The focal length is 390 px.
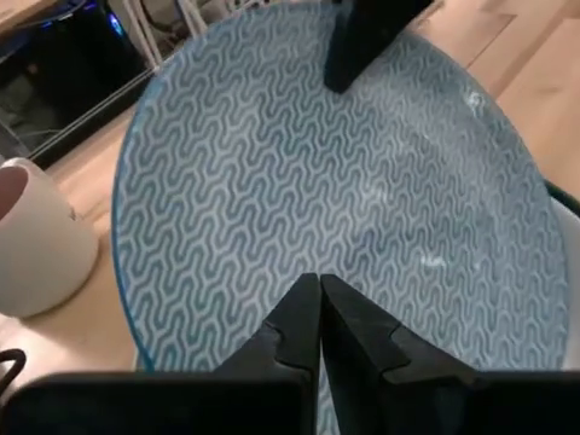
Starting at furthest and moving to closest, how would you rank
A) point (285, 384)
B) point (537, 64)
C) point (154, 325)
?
point (537, 64) → point (154, 325) → point (285, 384)

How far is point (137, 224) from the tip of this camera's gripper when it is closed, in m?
0.067

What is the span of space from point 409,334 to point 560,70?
369mm

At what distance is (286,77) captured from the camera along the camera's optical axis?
0.582 ft

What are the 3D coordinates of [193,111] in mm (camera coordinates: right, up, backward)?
(-38, 41, -153)

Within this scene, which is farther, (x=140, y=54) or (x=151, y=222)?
(x=140, y=54)

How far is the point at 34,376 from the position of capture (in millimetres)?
284

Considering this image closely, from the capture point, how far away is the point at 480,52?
384mm

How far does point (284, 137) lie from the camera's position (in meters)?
0.168

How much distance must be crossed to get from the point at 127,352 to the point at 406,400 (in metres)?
0.270

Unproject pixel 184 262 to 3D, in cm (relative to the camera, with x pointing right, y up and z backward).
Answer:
(-3.7, -1.6, -13.5)

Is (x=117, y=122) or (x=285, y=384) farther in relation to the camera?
(x=117, y=122)

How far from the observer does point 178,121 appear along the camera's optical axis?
149 mm

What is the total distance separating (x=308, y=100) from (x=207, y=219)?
0.076 metres

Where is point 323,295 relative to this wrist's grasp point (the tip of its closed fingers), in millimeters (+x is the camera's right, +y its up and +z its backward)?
(-1, 2, 19)

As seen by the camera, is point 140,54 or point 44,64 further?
point 140,54

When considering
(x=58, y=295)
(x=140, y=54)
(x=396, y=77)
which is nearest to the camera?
(x=396, y=77)

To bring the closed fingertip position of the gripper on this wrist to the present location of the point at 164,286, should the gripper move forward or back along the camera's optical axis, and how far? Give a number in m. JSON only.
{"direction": "forward", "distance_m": 0.020}

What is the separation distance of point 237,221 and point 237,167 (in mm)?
23

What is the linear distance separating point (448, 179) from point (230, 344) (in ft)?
0.430

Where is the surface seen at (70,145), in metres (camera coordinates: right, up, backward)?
(-0.281, 0.092, -0.494)

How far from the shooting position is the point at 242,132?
0.161 metres

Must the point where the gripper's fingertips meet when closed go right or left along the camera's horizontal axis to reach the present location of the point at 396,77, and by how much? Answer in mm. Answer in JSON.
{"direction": "right", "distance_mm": 46}

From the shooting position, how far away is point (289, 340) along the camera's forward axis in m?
0.067

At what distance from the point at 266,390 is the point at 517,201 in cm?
20.0

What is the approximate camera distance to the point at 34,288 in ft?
0.979

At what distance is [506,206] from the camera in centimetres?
19.5
